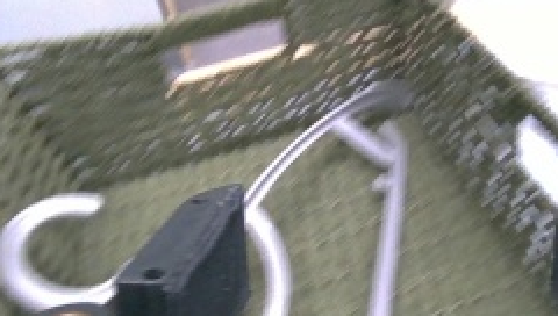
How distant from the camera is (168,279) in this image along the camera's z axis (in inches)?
2.79

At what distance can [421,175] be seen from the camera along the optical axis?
0.34m

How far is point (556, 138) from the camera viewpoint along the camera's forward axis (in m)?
0.22

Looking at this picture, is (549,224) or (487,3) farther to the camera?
(487,3)

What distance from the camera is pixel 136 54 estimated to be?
330 millimetres

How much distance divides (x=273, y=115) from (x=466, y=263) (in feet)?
0.57

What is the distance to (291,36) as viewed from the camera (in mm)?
349

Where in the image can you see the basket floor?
[149,219]

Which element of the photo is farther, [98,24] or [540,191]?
[98,24]

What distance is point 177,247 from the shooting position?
80 millimetres

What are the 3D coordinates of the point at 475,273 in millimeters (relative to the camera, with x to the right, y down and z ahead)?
(118, 69, 287)

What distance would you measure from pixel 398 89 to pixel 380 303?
17.1 cm

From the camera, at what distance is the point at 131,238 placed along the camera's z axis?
1.127 feet

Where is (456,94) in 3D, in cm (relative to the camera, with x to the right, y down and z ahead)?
(11.1, -4.0, 30.5)

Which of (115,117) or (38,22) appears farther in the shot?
(38,22)

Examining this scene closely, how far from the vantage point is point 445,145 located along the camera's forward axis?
34.1cm

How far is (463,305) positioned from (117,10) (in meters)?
1.32

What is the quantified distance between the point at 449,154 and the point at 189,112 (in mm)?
182

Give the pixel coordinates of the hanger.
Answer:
[380,261]
